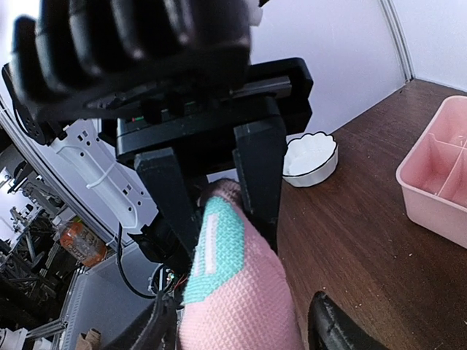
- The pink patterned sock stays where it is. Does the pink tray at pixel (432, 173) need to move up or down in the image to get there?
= down
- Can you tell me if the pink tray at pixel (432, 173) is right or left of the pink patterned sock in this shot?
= right
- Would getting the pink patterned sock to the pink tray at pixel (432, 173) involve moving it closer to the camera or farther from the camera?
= farther
